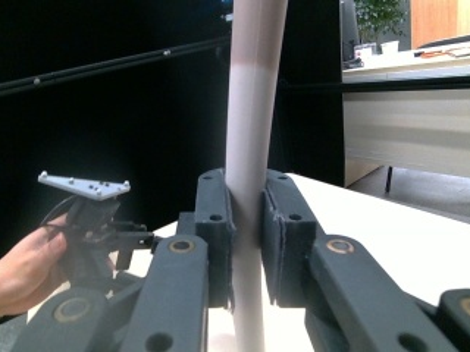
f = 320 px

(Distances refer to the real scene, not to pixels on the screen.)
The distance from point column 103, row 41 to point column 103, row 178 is 0.55 metres.
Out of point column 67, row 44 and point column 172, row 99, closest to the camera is point column 67, row 44.
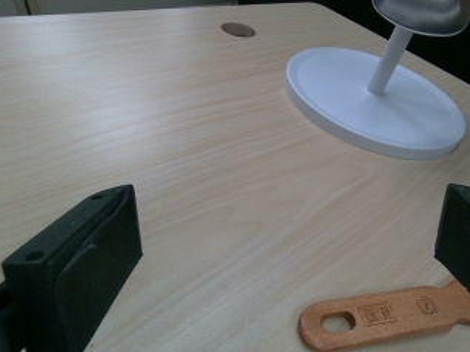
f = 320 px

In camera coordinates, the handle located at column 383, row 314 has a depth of 0.17 metres.
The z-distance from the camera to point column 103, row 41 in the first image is 1.22 metres.
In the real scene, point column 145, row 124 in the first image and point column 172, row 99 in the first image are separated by 0.17 metres, point to point.
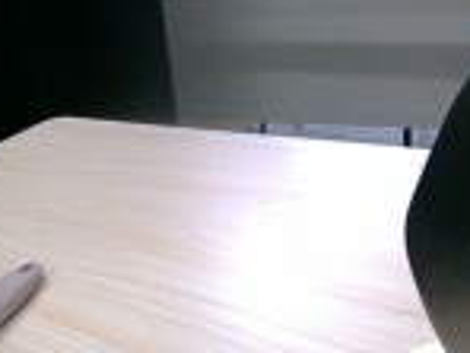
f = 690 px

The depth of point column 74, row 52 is 1.55 metres.
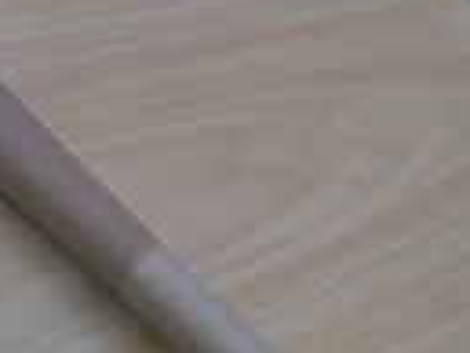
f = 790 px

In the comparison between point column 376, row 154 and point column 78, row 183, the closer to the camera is point column 78, row 183.
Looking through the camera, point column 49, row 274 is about 0.18 metres away.
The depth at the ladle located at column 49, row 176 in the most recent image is 0.17 metres.
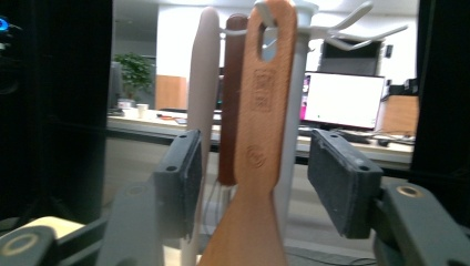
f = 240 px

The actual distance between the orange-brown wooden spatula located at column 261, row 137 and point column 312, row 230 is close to 1.80 metres.
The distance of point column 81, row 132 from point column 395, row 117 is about 4.20 metres.
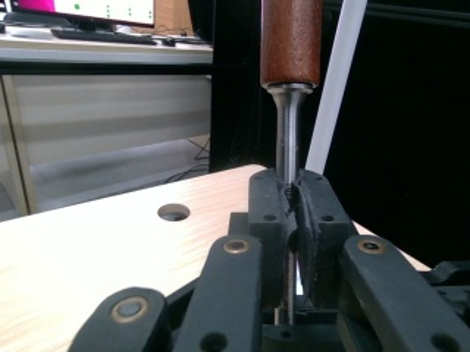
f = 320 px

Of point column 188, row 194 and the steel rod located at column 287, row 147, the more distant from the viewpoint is point column 188, row 194.
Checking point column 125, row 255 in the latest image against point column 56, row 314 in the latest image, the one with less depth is point column 56, row 314 in the latest image.
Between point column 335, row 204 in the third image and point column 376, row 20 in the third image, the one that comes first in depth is point column 335, row 204 in the third image.
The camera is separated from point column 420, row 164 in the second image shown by 0.29 metres.
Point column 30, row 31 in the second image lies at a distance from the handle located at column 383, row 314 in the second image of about 0.42 metres.
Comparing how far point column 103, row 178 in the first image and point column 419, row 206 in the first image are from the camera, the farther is point column 419, row 206 in the first image.
